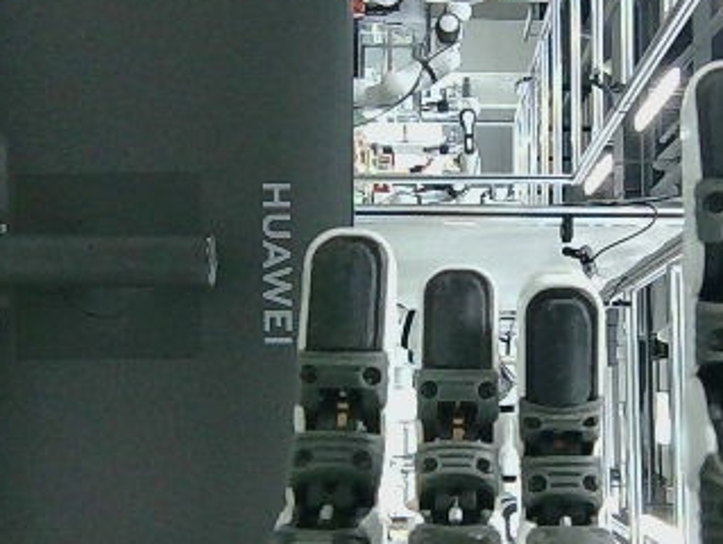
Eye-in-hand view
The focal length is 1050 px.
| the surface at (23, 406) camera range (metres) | 0.709 |
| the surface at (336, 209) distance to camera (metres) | 0.695 |
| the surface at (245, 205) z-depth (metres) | 0.701 |
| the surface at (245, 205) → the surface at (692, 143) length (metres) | 0.534 |
